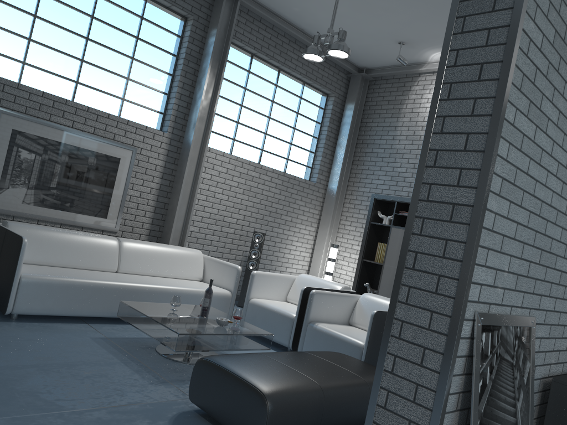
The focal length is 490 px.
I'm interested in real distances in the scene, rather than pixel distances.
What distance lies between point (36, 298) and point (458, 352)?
3.30 m

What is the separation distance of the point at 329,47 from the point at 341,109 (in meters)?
2.96

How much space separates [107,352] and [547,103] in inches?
125

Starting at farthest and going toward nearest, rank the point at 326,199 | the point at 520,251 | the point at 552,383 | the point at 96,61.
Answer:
the point at 326,199 → the point at 96,61 → the point at 552,383 → the point at 520,251

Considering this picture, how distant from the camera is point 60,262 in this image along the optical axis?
4.51 meters

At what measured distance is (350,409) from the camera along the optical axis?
112 inches

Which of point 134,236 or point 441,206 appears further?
point 134,236

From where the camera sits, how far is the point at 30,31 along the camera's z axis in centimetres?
503

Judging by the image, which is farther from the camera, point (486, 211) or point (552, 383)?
point (552, 383)

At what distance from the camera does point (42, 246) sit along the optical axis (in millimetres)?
4424

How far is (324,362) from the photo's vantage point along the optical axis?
125 inches

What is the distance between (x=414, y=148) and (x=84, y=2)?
4780 millimetres

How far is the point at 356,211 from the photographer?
7.91m

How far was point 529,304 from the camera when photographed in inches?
91.5

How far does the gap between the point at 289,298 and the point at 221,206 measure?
1887 mm

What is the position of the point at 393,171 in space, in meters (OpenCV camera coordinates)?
(1.69, -0.63, 7.56)

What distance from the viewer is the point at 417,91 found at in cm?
750

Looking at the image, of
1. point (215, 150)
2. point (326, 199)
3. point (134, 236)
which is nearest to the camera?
point (134, 236)

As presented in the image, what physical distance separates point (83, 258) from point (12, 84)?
6.10 feet

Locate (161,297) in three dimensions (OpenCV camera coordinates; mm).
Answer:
(-1151, 810, 4651)

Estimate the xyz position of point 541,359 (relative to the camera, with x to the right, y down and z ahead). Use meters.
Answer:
(1.34, 0.77, 2.55)

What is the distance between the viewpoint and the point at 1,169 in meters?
4.82

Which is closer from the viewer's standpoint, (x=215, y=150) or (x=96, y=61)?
(x=96, y=61)
